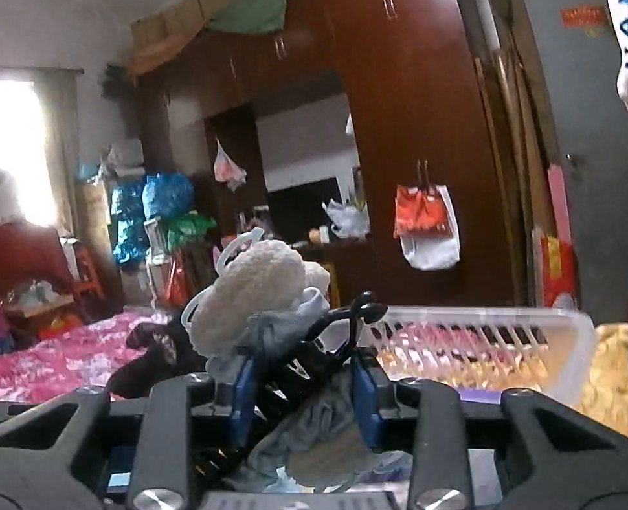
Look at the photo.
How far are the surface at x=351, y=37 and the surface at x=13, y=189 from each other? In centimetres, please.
247.8
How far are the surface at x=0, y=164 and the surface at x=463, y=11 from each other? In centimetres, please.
334.8
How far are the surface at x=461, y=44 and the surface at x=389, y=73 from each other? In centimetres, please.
45.3
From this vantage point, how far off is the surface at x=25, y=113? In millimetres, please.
3304
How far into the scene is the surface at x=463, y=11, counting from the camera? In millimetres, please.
2361
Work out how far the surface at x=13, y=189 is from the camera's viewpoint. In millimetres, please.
2891
